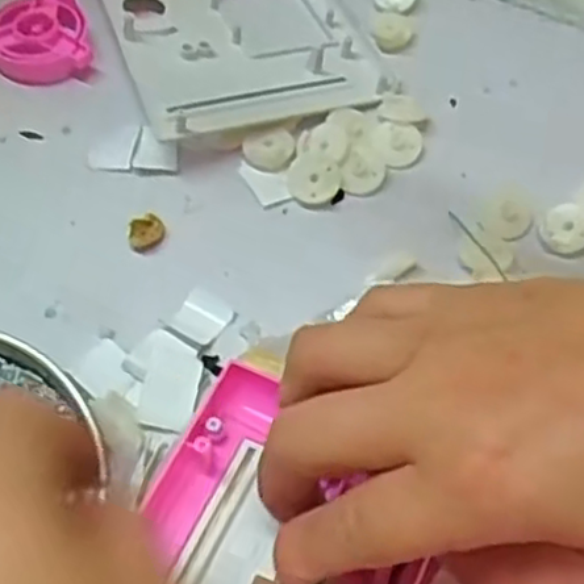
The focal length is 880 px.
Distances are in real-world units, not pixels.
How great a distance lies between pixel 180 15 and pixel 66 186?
0.112 m

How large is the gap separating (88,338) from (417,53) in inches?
8.50

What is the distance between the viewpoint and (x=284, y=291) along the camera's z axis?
36.0 cm

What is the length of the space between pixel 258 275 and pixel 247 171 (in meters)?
0.055

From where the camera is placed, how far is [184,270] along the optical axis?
0.364 meters

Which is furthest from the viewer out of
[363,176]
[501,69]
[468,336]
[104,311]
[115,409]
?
[501,69]

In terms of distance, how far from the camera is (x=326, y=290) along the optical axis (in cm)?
36.0

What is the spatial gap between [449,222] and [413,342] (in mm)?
147

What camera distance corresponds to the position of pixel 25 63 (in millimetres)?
413

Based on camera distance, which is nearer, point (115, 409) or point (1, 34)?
point (115, 409)

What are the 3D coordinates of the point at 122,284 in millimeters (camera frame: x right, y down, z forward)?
(-69, -3, 359)

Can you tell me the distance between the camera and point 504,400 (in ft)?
0.702

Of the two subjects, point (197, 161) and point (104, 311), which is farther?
point (197, 161)

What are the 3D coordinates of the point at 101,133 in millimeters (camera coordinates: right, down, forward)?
(-87, -72, 400)

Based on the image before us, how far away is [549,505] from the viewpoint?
0.205 m

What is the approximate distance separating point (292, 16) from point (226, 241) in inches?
5.75

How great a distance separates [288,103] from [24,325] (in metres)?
0.156

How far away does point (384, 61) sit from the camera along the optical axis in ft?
1.398

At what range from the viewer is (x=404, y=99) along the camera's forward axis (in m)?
0.415

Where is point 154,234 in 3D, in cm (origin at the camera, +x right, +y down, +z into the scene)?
(-5.8, -2.4, 37.1)

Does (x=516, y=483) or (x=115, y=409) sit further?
(x=115, y=409)

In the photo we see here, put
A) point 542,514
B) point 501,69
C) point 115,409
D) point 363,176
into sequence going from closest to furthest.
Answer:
point 542,514
point 115,409
point 363,176
point 501,69

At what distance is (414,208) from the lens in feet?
1.253
